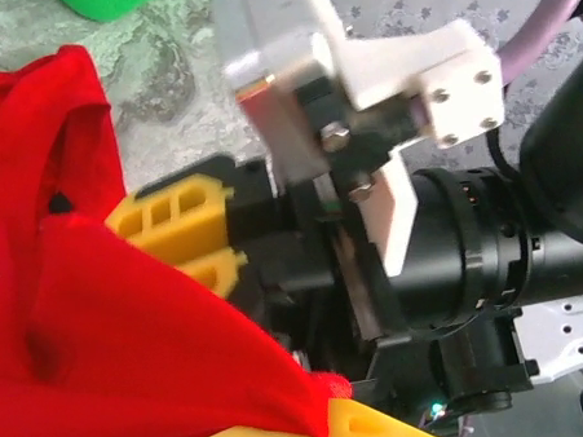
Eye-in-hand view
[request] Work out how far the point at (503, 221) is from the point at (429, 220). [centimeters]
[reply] Approximately 2.8cm.
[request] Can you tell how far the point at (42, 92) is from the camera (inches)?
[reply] The point at (42, 92) sits about 13.9in away.
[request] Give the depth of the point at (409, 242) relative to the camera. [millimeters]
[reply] It's 167mm away.
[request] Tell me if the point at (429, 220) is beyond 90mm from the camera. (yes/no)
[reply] Yes
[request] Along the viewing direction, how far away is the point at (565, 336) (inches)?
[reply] 14.8in.
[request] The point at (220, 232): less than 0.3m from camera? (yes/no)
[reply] Yes
